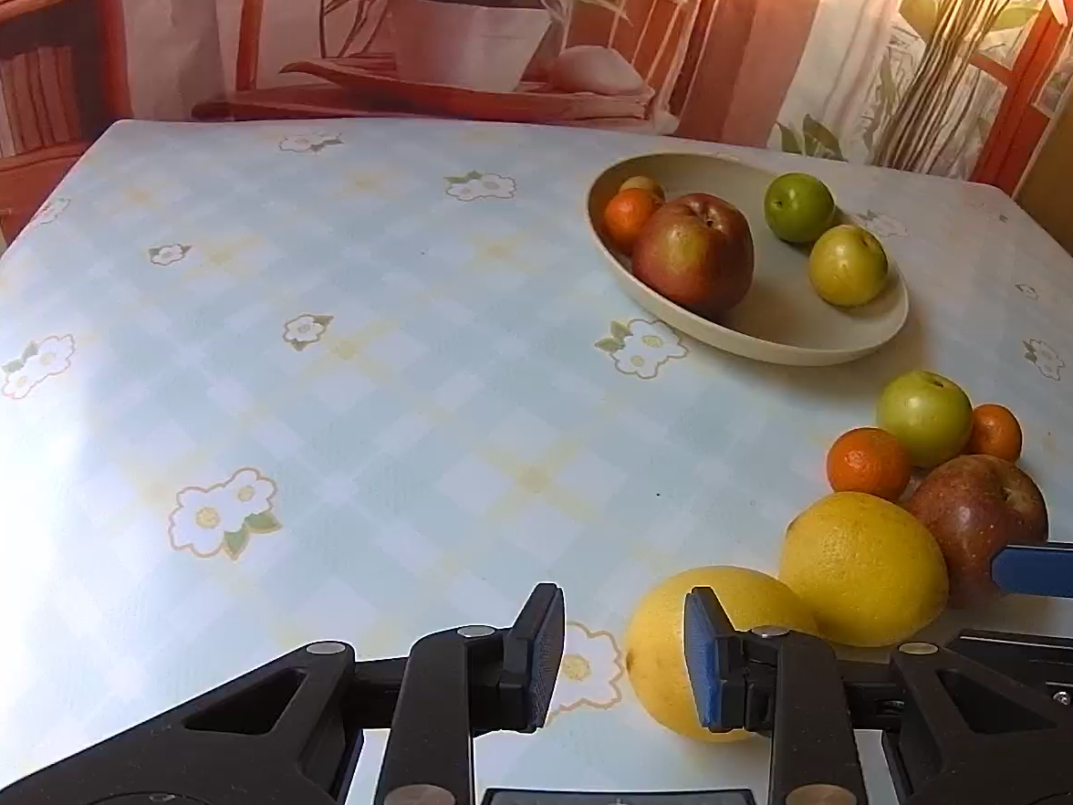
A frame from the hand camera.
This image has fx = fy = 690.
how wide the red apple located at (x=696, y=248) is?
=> 2.3 in
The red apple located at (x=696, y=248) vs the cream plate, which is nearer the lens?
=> the red apple
